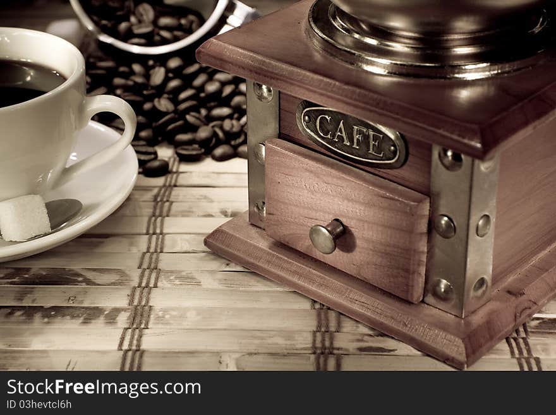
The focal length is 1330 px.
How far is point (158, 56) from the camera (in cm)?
76.4
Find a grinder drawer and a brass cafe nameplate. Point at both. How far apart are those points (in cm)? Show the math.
Grinder drawer: at (347, 218), depth: about 57.6 cm
Brass cafe nameplate: at (351, 136), depth: about 56.1 cm
Gap across the image: about 3.5 cm
Depth gap = 57.6 - 56.1 = 1.5 cm
Total distance = sqrt(gap across the image^2 + depth gap^2) = sqrt(3.5^2 + 1.5^2) = 3.8 cm
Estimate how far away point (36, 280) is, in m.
0.615
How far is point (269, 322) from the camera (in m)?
0.587
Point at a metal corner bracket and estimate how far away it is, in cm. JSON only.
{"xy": [460, 231], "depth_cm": 54.5}
